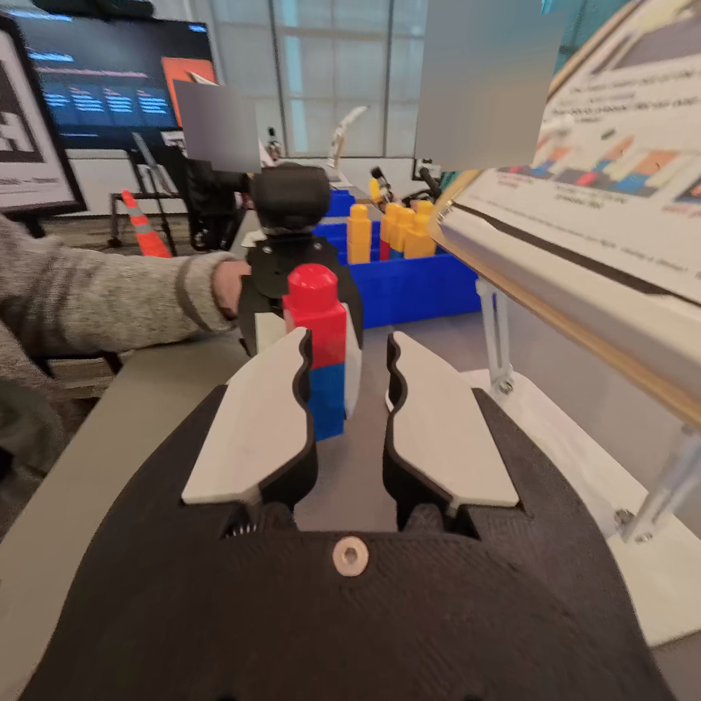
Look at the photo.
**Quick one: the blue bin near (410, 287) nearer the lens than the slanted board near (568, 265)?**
no

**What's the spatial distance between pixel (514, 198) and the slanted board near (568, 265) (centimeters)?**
approx. 10.5 cm

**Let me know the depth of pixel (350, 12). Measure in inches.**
approx. 146.6 in

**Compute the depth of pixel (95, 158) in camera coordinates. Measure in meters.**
approx. 3.622 m

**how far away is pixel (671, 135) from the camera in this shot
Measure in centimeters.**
approx. 13.9 cm

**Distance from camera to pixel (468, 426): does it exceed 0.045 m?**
yes

